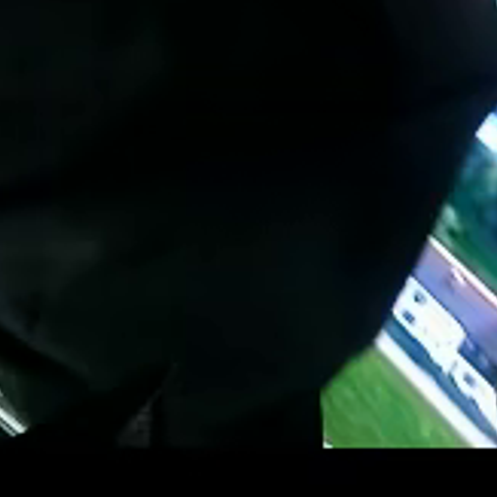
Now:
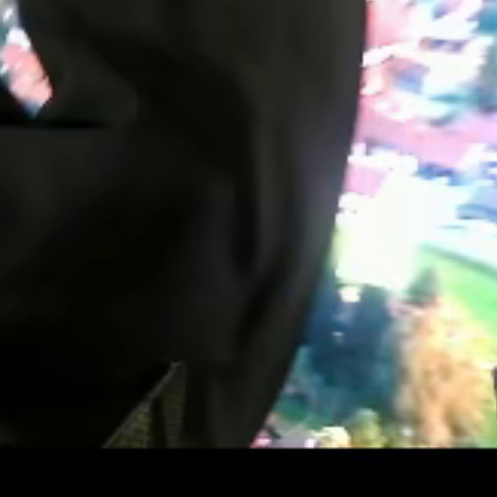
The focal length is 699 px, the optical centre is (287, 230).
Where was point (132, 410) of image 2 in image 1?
on the gripper
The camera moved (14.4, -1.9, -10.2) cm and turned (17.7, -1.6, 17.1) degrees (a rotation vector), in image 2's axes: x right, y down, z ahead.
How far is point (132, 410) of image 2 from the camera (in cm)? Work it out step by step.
Same point in image 1: it moves with the camera, so can't triangulate
Estimated depth ≈ 15.9 cm
